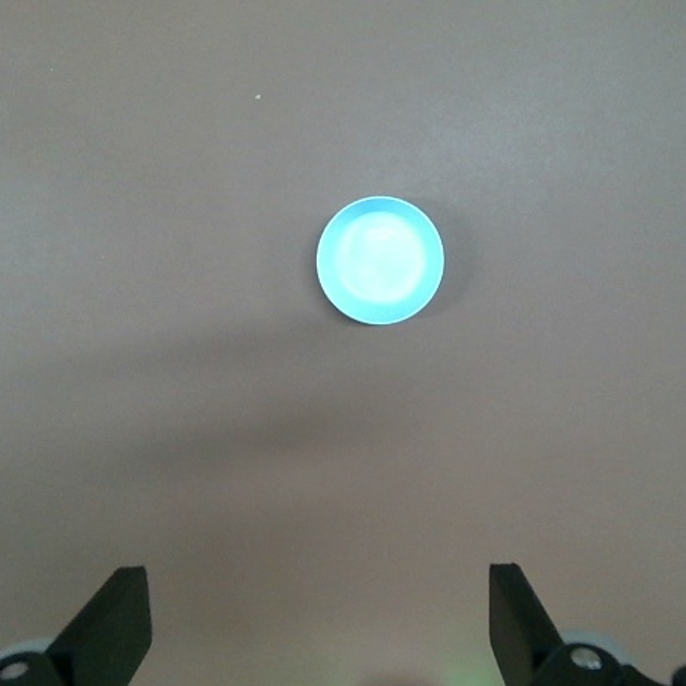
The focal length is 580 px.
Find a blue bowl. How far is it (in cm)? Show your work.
Location: (379, 248)
Opposite edges: (317, 260), (443, 260)
Span in the image = 443 - 317 = 126 px
True span ≈ 12.3 cm
Distance = focal length × true span / span in the image = 580 × 12.3 / 126 = 56.6 cm
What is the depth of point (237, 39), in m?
0.55
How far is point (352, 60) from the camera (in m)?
0.55
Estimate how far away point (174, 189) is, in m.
0.58
